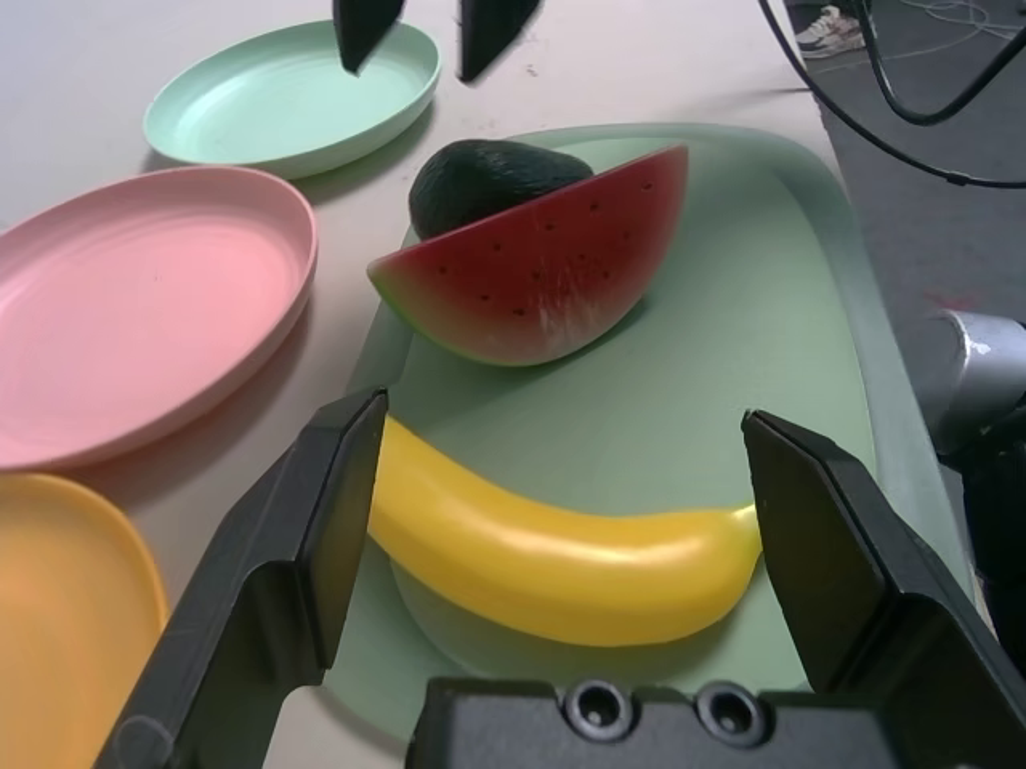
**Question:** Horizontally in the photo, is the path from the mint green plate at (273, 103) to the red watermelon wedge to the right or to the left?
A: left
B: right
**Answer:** B

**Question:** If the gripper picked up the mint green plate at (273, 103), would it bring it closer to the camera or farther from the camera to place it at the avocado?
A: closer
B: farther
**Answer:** A

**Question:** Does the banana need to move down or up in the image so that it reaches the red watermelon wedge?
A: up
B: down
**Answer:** A

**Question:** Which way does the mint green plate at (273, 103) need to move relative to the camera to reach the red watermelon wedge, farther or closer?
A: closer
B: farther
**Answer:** A

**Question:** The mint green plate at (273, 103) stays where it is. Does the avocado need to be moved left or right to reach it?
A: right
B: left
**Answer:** B

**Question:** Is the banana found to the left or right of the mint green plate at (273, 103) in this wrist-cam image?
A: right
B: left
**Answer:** A

